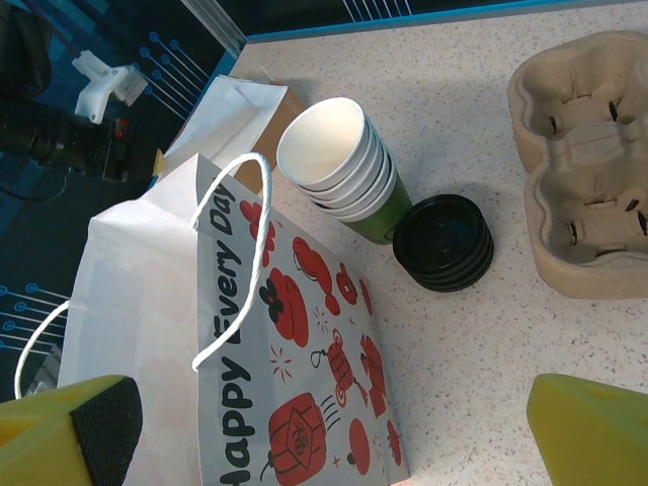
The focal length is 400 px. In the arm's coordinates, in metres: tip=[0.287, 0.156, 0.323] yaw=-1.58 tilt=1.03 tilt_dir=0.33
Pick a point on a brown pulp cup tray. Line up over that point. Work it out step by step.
Brown pulp cup tray: at (579, 93)
Where the gripper would land: (509, 437)
Gap right in the image ~ 0.124 m
Gap up in the image ~ 0.274 m
Image right, in the arm's axes = (cos(yaw), sin(yaw)) = (cos(-1.58), sin(-1.58)) = (-0.009, -1.000)
Image up, in the arm's axes = (-sin(yaw), cos(yaw)) = (1.000, -0.009)
Move = gap right * image right + gap up * image up = 0.124 * (-0.009, -1.000) + 0.274 * (1.000, -0.009) = (0.273, -0.126) m
New position = tip + move = (0.287, 0.156) + (0.273, -0.126) = (0.560, 0.030) m
Distance to move = sqrt(0.273**2 + (-0.126)**2) = 0.301 m
Lined up to begin with (within 0.02 m)? 0.301 >= 0.02, so no
